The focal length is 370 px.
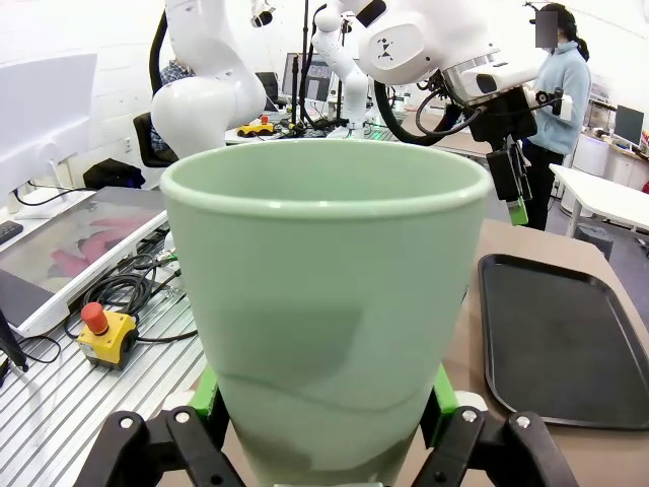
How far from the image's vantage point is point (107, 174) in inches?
85.16

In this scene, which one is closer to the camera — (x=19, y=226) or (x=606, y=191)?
(x=19, y=226)

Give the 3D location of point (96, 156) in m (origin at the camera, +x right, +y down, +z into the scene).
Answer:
(-1.741, -0.724, 2.340)

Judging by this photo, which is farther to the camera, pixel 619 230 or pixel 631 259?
pixel 619 230

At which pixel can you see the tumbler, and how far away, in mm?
(325,294), 61 mm

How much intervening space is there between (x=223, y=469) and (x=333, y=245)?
0.192ft

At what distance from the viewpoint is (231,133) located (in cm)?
179.0

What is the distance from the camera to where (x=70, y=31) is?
1.722 meters

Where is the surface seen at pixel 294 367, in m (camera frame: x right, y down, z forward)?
(-0.006, 0.023, 0.071)

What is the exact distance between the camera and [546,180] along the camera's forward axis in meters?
1.600

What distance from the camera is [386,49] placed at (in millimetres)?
400

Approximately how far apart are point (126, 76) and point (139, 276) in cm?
256.1

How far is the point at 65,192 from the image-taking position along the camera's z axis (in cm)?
90.5

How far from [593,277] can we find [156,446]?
68.1 cm

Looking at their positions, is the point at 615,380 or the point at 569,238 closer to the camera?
the point at 615,380

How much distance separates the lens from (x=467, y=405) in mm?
98

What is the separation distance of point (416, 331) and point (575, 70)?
6.314 feet

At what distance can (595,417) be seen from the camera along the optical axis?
290 millimetres
